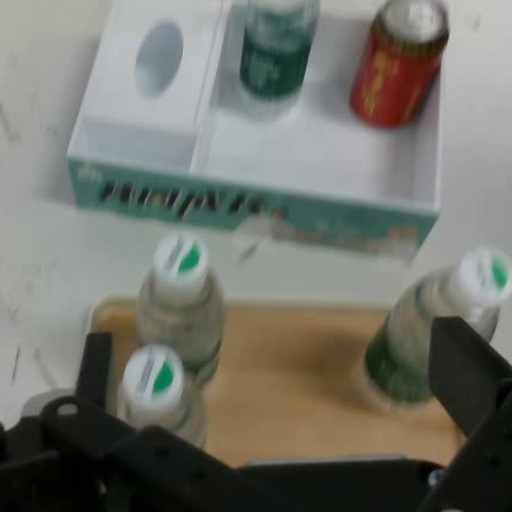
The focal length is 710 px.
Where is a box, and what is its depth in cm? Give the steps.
Position in the image: (169, 148)
Edge pixels: (86, 92), (439, 145)
Size in the image = sqrt((439 - 86)^2 + (145 - 92)^2) = 357 px
Physical size ≈ 29.7 cm
Distance from the camera = focal length * physical size / size in the image = 710 * 29.7 / 357 = 59.1 cm
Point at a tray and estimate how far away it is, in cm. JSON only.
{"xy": [287, 395], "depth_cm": 55.7}
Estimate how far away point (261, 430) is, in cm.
54.5
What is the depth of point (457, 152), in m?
0.666
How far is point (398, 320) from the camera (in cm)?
46.5
